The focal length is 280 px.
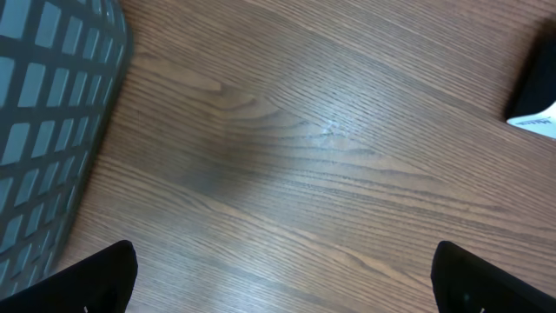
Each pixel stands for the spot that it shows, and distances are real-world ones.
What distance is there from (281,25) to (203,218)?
0.756 feet

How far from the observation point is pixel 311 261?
34.2cm

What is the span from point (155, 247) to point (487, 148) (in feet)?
1.340

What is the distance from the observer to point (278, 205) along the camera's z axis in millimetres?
329

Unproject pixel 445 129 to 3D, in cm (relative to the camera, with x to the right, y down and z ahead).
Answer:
(19.3, -3.2, 32.5)

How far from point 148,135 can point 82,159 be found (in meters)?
0.068

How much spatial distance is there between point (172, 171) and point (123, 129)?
6.9 cm

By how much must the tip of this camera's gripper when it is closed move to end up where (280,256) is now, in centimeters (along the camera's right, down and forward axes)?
(0.2, 8.4, 24.3)

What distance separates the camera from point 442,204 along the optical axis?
0.339 meters

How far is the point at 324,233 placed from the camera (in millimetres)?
337

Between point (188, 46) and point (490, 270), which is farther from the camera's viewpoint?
point (188, 46)

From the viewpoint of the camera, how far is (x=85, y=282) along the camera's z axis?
0.073 meters

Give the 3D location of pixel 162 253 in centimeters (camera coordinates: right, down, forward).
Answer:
(-13.8, 11.3, 33.0)

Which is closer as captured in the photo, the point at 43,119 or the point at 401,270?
the point at 43,119

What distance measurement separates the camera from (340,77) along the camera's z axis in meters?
0.310

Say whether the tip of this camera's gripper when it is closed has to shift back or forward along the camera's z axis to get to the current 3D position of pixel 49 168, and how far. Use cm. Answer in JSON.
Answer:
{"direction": "forward", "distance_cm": 11.5}

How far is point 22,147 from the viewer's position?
0.171 meters

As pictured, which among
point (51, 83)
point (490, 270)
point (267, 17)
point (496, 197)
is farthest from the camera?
point (496, 197)

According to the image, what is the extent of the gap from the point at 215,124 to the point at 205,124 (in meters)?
0.010

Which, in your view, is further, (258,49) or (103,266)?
(258,49)

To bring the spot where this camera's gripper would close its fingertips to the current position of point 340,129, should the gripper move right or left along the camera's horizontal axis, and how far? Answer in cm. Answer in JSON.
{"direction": "right", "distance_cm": 7.1}

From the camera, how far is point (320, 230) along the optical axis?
1.102ft

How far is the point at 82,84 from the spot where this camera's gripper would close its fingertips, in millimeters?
207

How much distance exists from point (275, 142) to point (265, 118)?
0.093ft

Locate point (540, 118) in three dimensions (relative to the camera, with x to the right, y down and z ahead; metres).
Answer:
(0.261, -0.039, 0.278)

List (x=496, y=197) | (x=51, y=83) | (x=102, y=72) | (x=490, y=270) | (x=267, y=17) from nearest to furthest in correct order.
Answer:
(x=490, y=270) < (x=51, y=83) < (x=102, y=72) < (x=267, y=17) < (x=496, y=197)

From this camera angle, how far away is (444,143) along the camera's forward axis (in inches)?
12.90
